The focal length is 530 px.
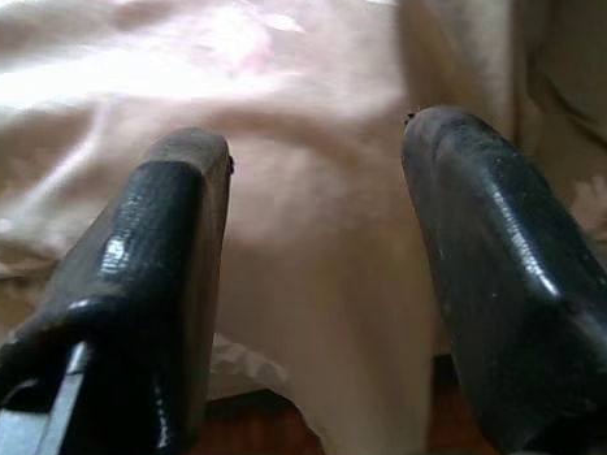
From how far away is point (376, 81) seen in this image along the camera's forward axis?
0.742ft

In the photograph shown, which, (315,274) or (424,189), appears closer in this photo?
(424,189)

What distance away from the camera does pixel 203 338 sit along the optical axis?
0.069 m

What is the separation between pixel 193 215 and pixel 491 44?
0.231 m

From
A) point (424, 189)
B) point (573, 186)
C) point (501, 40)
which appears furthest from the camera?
point (573, 186)

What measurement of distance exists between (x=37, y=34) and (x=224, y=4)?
99 millimetres

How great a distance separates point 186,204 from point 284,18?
208 millimetres

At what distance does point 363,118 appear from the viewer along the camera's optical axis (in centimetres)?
21.9

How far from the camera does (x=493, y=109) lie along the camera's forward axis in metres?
0.243

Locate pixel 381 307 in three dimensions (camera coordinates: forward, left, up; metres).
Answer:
(0.231, -0.034, -0.035)

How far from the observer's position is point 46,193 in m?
0.250

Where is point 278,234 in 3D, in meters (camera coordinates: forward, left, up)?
(0.214, 0.010, -0.003)

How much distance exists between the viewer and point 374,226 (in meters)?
0.218

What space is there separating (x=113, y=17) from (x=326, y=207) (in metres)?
0.152

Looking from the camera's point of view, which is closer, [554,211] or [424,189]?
[554,211]

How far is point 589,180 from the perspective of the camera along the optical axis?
1.111 ft

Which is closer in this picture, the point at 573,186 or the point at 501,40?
the point at 501,40

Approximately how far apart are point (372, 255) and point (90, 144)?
136 millimetres

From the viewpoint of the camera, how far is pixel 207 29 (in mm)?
252

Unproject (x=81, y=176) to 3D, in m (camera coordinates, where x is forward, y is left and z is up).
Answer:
(0.242, 0.102, 0.024)

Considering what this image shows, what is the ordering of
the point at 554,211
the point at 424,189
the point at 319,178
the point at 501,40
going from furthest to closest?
the point at 501,40, the point at 319,178, the point at 424,189, the point at 554,211

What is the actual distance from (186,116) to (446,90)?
0.388 feet

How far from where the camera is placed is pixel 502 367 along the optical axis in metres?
0.063
